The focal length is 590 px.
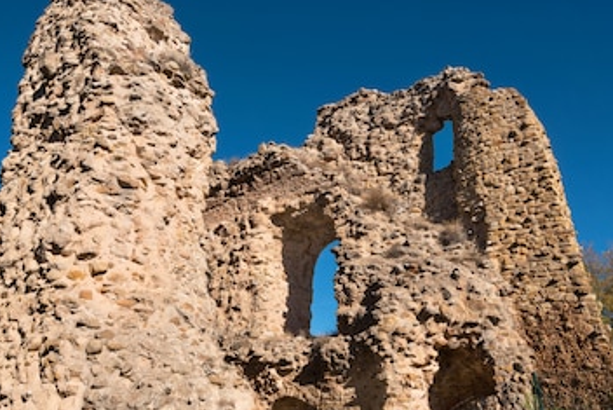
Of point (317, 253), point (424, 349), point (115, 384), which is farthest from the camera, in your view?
point (317, 253)

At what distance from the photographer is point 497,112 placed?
19018 mm

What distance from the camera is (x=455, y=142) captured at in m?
19.8

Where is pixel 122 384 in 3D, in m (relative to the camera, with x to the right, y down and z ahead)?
(-2.44, 2.38, 7.53)

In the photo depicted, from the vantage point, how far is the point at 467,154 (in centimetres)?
1909

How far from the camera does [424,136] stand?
69.5ft

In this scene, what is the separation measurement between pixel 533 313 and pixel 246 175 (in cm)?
907

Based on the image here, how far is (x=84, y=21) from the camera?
11.1 m

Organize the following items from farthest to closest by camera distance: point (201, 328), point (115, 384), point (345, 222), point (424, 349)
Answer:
1. point (345, 222)
2. point (424, 349)
3. point (201, 328)
4. point (115, 384)

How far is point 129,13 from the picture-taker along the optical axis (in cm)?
1190

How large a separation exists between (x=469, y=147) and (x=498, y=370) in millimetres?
8211

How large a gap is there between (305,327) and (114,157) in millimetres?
10456

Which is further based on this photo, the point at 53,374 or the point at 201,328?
the point at 201,328

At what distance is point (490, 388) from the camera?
15228 millimetres

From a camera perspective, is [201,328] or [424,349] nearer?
[201,328]

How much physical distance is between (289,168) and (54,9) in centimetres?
783

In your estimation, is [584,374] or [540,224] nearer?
[584,374]

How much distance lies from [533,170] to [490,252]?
9.05ft

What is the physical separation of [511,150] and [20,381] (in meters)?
15.1

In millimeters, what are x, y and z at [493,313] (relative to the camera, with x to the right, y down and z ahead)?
(4286, 2503, 13687)

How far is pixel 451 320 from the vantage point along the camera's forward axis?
13.3 m

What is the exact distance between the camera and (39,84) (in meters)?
11.6

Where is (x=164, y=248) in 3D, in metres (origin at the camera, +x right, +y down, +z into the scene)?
(-2.38, 0.73, 9.67)
